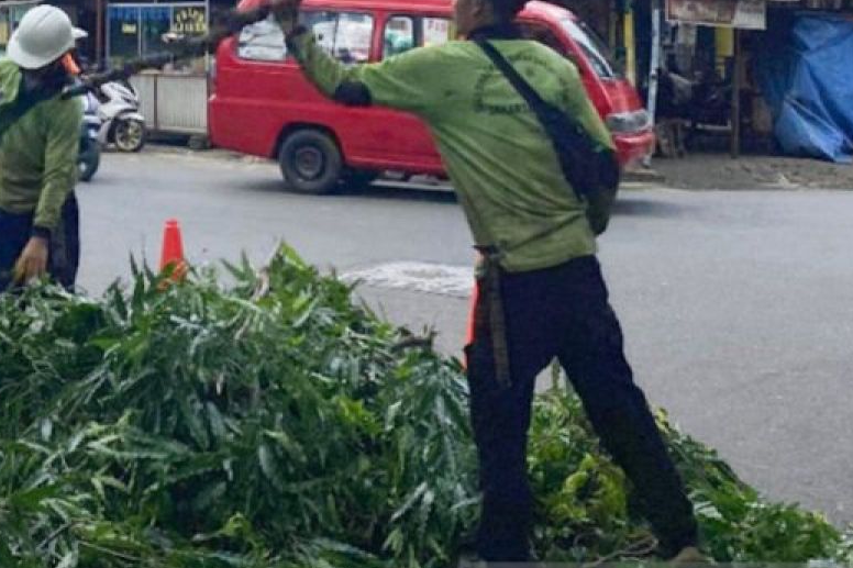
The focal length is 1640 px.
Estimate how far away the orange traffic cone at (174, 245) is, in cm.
825.0
